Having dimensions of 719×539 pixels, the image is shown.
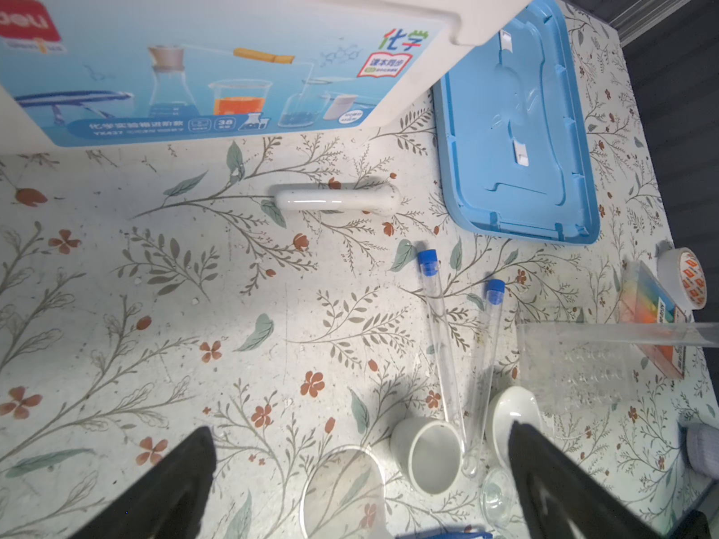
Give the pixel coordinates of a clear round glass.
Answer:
[341, 490]

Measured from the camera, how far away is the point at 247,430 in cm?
18.7

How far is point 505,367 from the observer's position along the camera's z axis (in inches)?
11.48

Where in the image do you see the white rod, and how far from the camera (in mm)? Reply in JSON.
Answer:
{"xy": [337, 200], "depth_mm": 225}

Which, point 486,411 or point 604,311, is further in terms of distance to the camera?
point 604,311

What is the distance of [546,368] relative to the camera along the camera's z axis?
0.30 meters

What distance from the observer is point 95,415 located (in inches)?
6.22

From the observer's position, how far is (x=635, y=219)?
46.0cm

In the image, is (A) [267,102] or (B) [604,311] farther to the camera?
(B) [604,311]

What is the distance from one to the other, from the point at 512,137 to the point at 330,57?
27.5 cm

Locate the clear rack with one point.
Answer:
(575, 373)

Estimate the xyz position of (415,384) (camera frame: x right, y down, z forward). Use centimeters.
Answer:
(4.5, 8.7, 24.4)

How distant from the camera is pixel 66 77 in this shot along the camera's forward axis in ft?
0.38

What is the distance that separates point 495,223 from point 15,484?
36.9cm

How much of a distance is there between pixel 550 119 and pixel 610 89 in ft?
0.74

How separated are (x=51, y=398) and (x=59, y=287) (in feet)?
0.17

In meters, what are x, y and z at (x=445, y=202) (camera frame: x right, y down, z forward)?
(0.081, -0.058, 0.283)

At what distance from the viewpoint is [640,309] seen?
0.39 metres

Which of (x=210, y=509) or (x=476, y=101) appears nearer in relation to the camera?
(x=210, y=509)

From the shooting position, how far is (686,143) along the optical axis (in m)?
0.53
